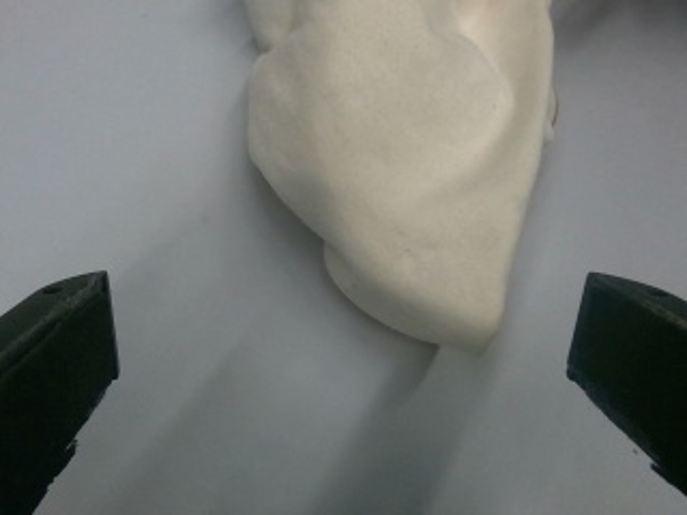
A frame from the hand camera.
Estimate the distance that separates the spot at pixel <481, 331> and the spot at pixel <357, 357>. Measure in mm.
37 millimeters.
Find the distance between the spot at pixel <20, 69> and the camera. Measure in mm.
164 millimeters.
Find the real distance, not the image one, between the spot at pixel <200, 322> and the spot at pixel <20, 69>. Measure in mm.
125 millimeters.
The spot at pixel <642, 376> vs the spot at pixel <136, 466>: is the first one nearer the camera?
Yes.
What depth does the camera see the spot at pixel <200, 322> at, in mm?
131 millimeters.
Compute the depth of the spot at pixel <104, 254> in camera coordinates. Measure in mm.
136 millimeters.
